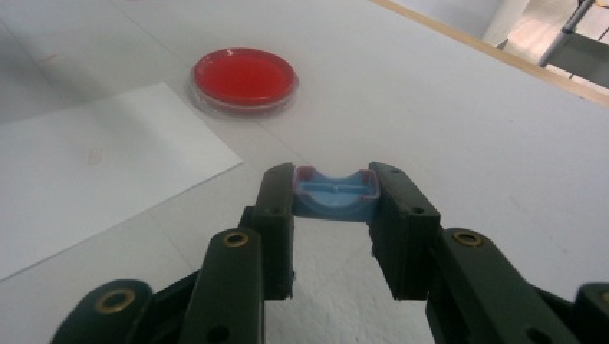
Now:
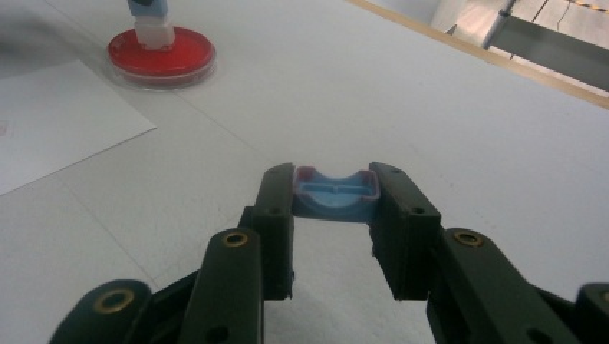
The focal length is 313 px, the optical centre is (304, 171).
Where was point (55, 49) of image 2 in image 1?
[141, 70]
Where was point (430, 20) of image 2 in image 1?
[482, 34]
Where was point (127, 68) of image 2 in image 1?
[213, 95]
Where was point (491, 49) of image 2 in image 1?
[549, 67]
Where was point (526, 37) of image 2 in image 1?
[590, 57]
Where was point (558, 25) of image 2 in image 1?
out of view
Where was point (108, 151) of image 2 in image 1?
[198, 187]
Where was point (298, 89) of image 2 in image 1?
[380, 124]
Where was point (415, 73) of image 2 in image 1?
[501, 110]
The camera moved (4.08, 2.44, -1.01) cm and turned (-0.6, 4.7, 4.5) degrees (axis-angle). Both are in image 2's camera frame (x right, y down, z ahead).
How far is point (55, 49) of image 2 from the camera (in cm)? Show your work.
In image 1: (141, 70)
Lens distortion: small
Without the rotation = (141, 70) rotated by (0.6, -4.7, -4.5) degrees = (98, 76)
Disparity in x = 98 - 55 = 43 px
Pixels from centre = 98 - 304 = -206 px
Depth = (focal length × move right - pixels from centre × move ahead) / disparity = (313 × 4.08 - (-206) × (-1.01)) / 43 = (1277.04 - 208.06) / 43 = 1068.98 / 43 = 24.9 cm
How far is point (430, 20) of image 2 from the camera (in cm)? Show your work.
In image 1: (482, 34)
Lens distortion: small
Without the rotation = (482, 34) rotated by (0.6, -4.7, -4.5) degrees = (439, 24)
Disparity in x = 439 - 430 = 9 px, too small to triangulate
Depth by eye ≈ 152.5 cm
